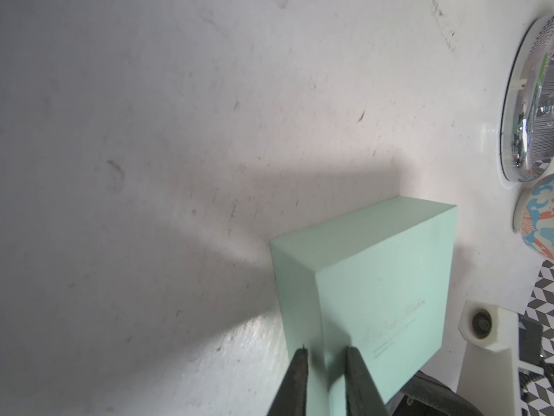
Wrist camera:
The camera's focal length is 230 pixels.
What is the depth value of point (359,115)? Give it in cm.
Its depth is about 11.2cm.

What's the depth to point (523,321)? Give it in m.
About 0.148m.

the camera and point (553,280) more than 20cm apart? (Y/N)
Y

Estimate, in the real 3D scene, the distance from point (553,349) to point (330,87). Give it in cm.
Around 73.7cm.

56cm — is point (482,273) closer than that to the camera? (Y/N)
Y

